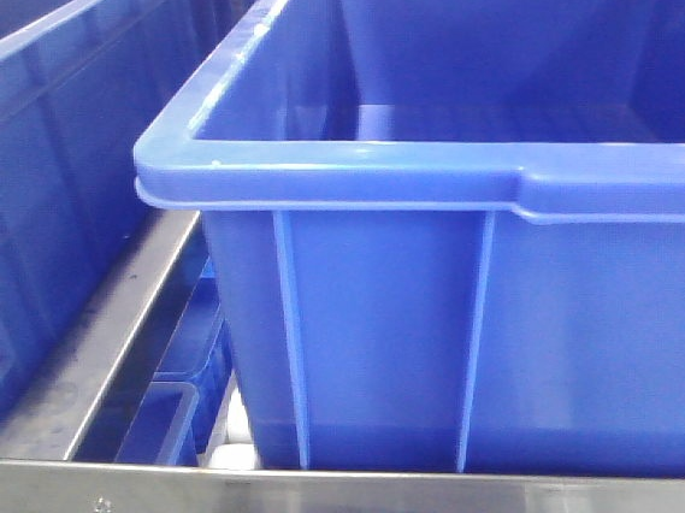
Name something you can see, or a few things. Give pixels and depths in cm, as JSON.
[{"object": "large blue crate front", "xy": [537, 141], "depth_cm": 57.5}]
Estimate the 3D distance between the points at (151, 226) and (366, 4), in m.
0.324
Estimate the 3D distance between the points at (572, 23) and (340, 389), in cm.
49.7
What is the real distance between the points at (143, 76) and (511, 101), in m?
0.370
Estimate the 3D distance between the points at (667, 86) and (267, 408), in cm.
47.8
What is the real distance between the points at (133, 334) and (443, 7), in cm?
43.4
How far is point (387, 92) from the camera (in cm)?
63.9
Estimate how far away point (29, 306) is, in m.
0.309
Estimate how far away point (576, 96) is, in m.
0.636
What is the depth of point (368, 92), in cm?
64.0
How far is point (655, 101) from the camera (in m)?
0.570
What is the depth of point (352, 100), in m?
0.647
